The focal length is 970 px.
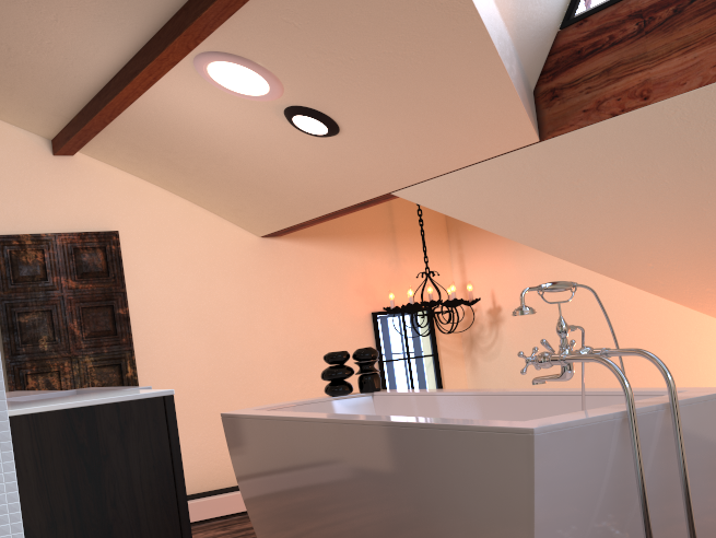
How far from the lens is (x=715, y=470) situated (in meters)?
2.65

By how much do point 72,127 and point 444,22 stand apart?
2.47 metres

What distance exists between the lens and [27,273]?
508 cm

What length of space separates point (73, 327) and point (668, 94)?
11.1ft

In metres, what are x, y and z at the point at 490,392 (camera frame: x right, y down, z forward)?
(0.50, 0.46, 3.61)

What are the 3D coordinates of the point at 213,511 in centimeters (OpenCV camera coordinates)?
(-78, 130, 521)

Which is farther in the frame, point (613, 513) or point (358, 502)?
point (358, 502)

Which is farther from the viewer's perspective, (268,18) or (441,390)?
(441,390)

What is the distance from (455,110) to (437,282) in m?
2.87

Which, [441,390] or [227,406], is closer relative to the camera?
[441,390]

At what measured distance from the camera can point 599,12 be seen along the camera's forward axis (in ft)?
10.7

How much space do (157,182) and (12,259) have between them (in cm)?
88

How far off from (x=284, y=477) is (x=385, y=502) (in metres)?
0.73

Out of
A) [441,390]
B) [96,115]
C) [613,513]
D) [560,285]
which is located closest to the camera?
[613,513]

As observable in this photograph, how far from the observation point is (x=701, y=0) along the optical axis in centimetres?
290

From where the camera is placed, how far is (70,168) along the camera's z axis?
533cm

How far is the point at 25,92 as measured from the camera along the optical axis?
4.71 meters

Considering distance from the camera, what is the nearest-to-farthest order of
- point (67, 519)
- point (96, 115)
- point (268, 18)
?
point (67, 519) → point (268, 18) → point (96, 115)

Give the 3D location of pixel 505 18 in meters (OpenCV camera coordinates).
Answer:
(0.49, -0.83, 3.25)

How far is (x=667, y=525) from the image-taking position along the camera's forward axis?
2.59 m

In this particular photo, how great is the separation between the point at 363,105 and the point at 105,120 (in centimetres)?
147

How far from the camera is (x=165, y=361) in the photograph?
214 inches

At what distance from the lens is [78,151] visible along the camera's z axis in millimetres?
5245
